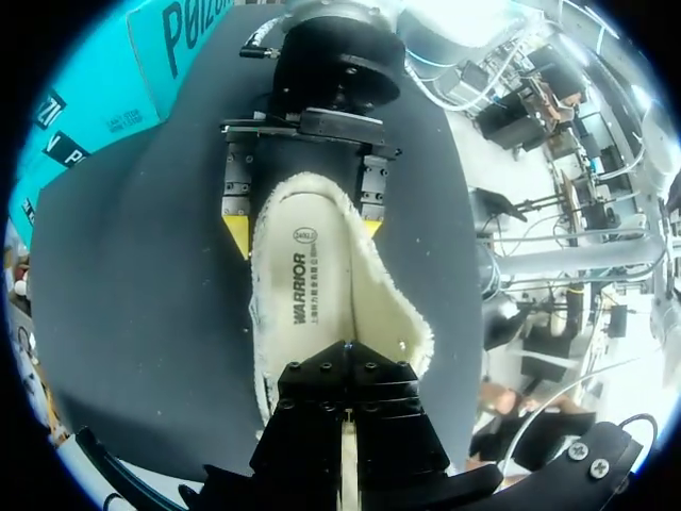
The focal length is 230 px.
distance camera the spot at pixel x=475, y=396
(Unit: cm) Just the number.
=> 25.0
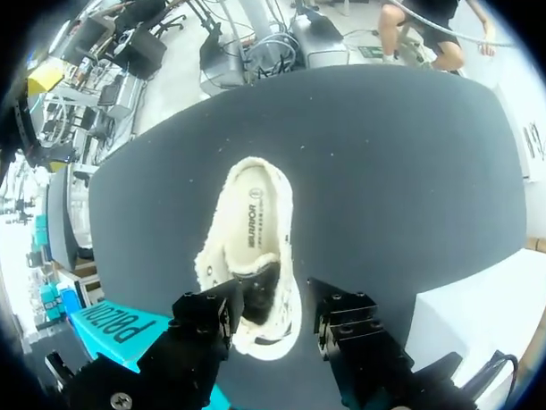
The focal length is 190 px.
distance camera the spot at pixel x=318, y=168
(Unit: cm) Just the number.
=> 22.9
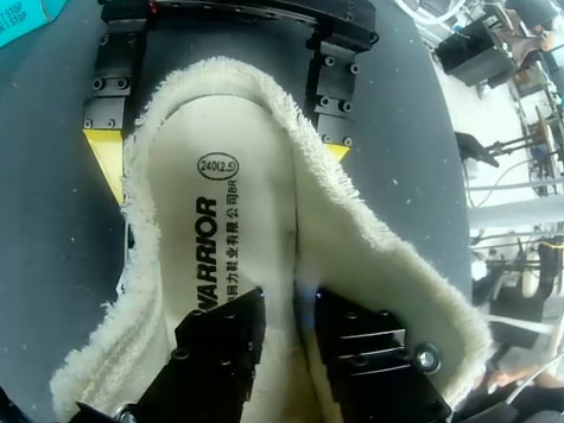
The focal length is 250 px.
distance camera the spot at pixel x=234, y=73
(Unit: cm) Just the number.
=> 8.9
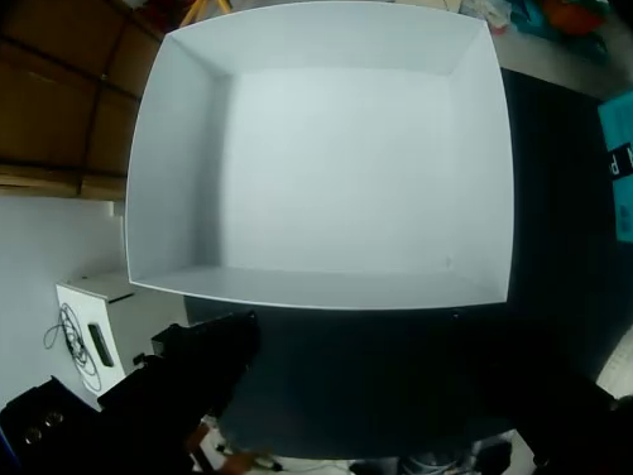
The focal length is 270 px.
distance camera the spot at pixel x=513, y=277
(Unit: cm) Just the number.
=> 31.3
